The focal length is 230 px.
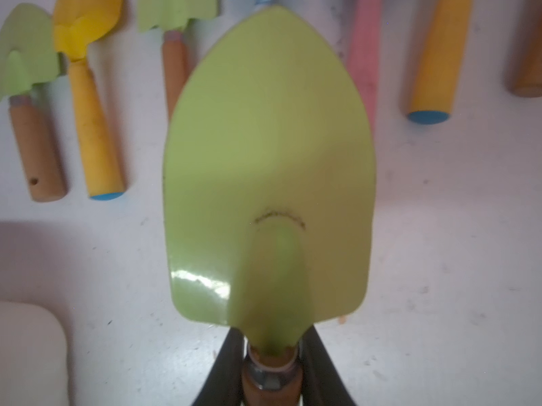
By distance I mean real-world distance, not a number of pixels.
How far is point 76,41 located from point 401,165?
27.7 centimetres

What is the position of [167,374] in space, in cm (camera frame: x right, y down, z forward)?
(-9.0, 13.9, 19.8)

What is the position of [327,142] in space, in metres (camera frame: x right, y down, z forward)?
(0.019, -0.019, 0.076)

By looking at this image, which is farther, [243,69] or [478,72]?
[478,72]

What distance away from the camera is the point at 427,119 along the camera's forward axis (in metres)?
0.162

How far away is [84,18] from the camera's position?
0.182 m

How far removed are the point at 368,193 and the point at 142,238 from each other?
19.6 cm

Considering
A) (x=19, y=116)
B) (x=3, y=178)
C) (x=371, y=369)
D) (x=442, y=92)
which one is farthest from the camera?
(x=3, y=178)

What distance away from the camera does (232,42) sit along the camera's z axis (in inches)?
3.01

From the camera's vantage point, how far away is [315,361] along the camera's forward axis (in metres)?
0.070

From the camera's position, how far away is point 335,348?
0.589ft

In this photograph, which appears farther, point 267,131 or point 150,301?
point 150,301

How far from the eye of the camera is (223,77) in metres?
0.077

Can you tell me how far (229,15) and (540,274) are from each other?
300 millimetres

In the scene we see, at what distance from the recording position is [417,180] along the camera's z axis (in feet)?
0.566

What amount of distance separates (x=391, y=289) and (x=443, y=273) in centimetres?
3.9

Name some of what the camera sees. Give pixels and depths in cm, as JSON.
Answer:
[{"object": "pale-green wooden-handled shovel", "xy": [270, 158], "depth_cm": 7.6}]

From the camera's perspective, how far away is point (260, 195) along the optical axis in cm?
7.7
